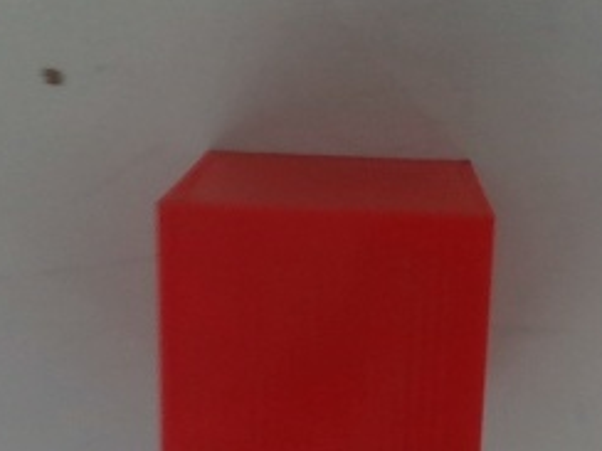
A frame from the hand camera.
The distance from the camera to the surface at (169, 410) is 164 mm.
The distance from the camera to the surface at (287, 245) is 158 mm.
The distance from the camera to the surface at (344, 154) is 206 mm.
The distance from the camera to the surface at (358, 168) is 197 mm.
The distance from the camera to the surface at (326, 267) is 158 mm.
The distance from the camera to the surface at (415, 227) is 157 mm.
